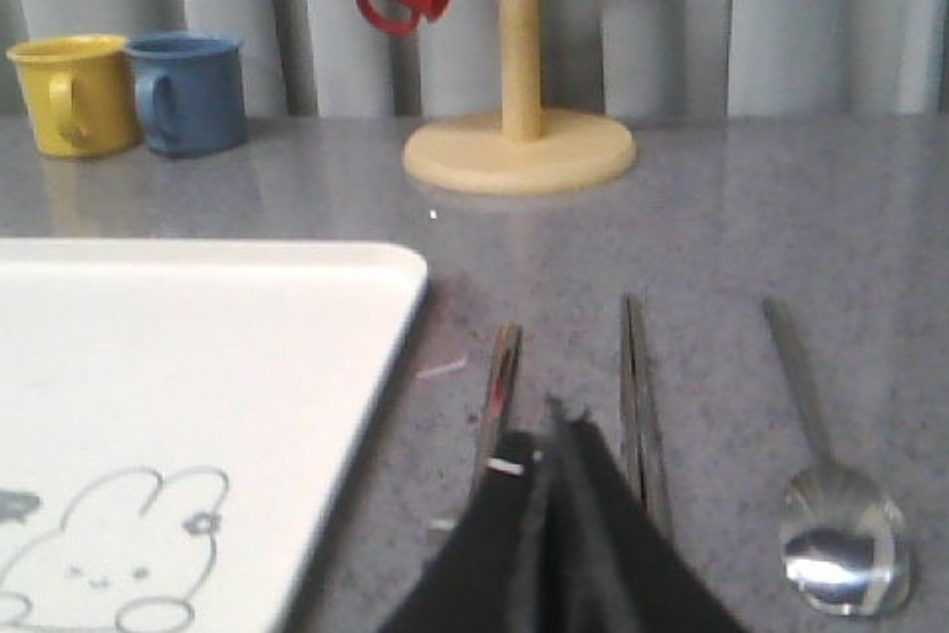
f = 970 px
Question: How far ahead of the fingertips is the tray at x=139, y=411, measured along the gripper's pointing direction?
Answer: 21.2 cm

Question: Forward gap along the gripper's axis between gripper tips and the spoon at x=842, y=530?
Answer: 14.1 cm

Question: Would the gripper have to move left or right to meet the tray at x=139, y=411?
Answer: Left

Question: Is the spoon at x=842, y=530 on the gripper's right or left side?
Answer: Right

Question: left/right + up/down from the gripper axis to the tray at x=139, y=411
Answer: 14.7 cm to the left, then 11.4 cm down

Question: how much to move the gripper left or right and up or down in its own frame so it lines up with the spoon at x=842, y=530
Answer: 8.6 cm to the right, then 11.1 cm down

